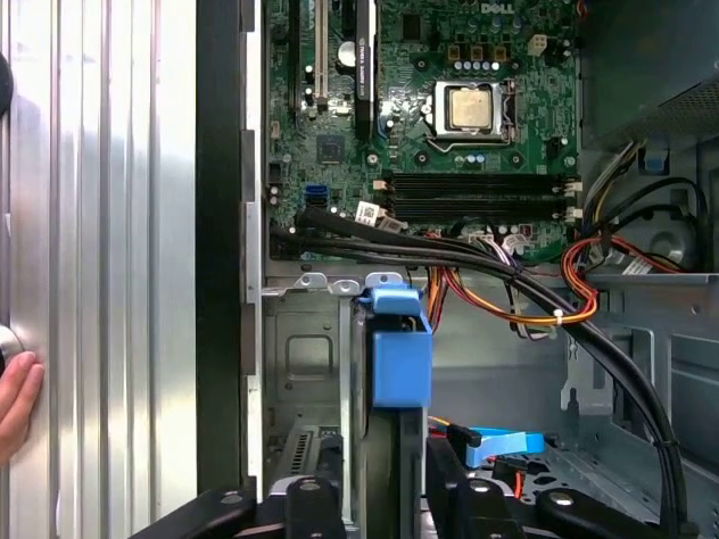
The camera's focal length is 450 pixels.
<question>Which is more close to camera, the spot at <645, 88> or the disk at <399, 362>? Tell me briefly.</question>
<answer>The nearer one is the disk at <399, 362>.</answer>
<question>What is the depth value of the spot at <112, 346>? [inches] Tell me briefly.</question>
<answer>Depth: 14.2 inches.</answer>
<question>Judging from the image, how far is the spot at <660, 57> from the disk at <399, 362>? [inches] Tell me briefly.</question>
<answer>That's roughly 11.0 inches.</answer>
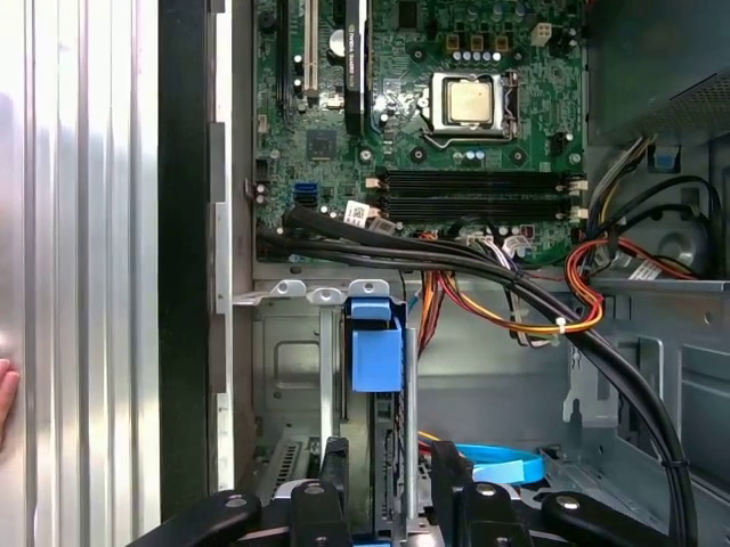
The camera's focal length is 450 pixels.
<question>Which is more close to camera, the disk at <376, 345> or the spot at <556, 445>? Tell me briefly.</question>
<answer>The nearer one is the disk at <376, 345>.</answer>
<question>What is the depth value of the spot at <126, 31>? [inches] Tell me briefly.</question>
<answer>Depth: 13.4 inches.</answer>
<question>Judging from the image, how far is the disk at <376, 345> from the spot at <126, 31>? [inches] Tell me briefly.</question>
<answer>That's roughly 12.8 inches.</answer>
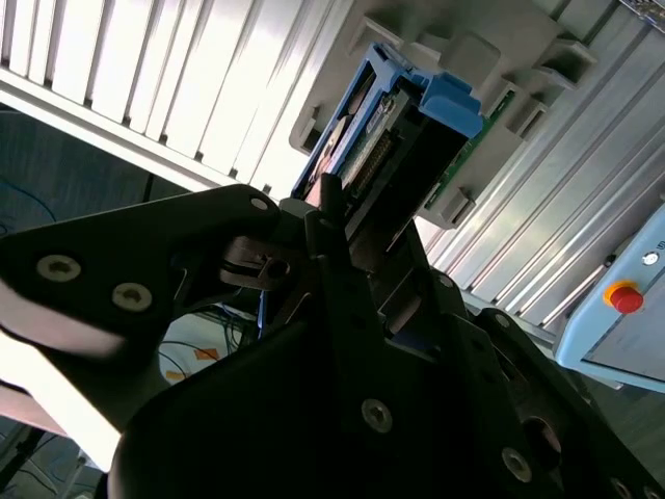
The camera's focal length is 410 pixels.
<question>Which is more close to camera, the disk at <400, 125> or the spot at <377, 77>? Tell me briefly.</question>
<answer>The nearer one is the disk at <400, 125>.</answer>
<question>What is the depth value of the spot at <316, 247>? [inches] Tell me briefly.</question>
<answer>Depth: 4.1 inches.</answer>
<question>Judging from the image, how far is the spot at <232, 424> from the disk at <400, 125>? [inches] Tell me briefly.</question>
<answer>That's roughly 3.9 inches.</answer>
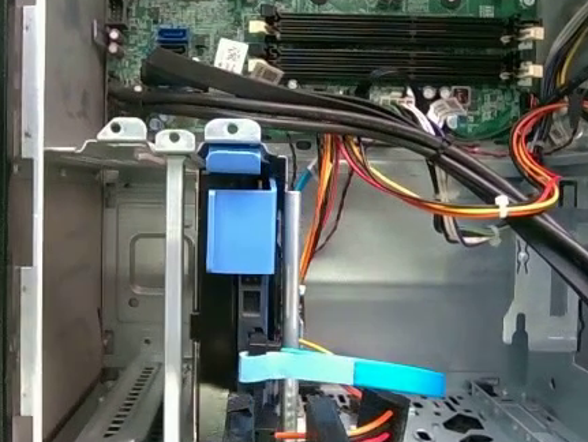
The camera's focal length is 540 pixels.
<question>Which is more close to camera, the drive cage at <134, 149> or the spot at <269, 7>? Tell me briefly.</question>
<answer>The nearer one is the drive cage at <134, 149>.</answer>
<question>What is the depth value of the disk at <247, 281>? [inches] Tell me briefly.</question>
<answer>Depth: 6.8 inches.</answer>
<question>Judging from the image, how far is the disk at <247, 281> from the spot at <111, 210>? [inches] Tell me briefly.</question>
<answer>That's roughly 6.7 inches.</answer>
